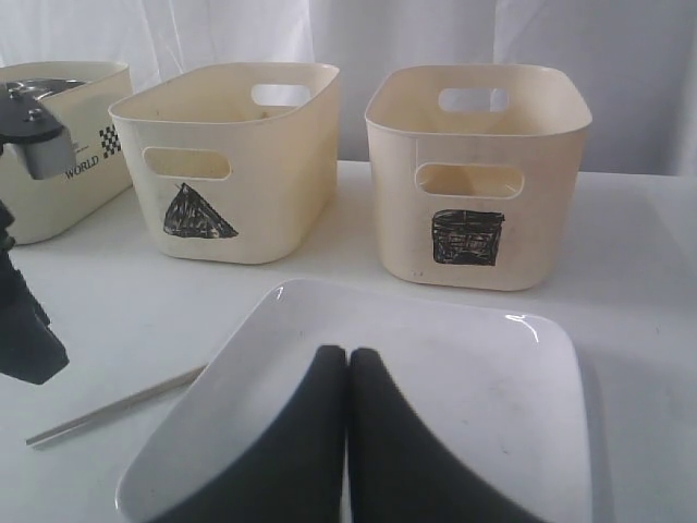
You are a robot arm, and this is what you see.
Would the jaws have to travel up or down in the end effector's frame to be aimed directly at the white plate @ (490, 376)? down
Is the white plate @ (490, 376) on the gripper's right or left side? right
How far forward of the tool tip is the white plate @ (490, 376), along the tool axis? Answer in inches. 8.1 inches
